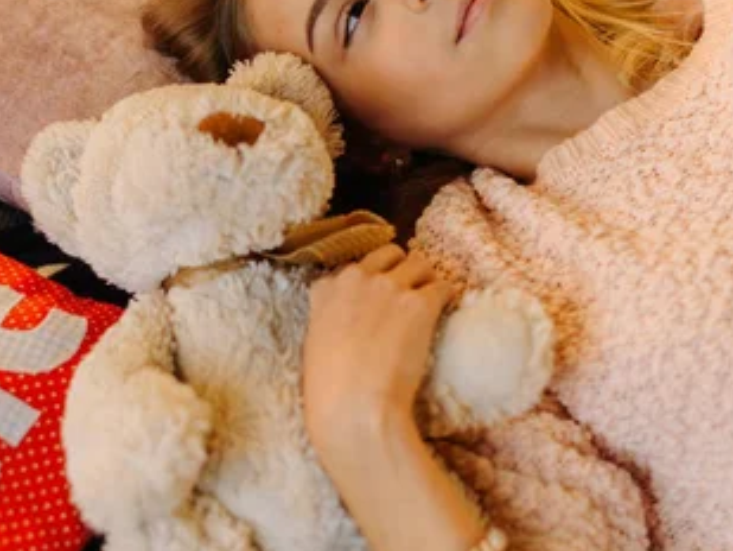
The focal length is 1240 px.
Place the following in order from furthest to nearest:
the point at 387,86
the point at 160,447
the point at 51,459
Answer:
the point at 387,86
the point at 51,459
the point at 160,447

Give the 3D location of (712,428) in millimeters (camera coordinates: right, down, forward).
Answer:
(267, 118, 971)

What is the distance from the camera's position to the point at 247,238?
87 cm

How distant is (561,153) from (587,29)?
159 mm

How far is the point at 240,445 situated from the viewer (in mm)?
866

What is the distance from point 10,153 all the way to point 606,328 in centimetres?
58

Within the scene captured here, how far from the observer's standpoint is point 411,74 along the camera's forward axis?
1.07 metres

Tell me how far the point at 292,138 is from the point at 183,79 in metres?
0.40

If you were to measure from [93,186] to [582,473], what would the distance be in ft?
1.40

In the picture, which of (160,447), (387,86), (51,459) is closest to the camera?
(160,447)

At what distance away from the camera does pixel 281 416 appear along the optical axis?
88 cm

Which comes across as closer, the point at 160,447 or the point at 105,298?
the point at 160,447

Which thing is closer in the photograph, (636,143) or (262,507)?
(262,507)

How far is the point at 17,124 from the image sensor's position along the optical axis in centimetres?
118

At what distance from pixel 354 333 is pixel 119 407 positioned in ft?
0.59

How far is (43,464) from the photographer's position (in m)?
0.92

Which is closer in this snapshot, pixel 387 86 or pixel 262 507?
pixel 262 507

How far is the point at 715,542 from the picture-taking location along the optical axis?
99 cm

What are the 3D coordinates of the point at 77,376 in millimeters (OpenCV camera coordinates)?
(-202, 70, 863)

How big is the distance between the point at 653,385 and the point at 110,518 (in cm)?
43

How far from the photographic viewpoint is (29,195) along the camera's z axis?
0.94m

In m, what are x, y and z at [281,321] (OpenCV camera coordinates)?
(-0.06, 0.03, 0.92)

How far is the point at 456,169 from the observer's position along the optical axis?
47.9 inches
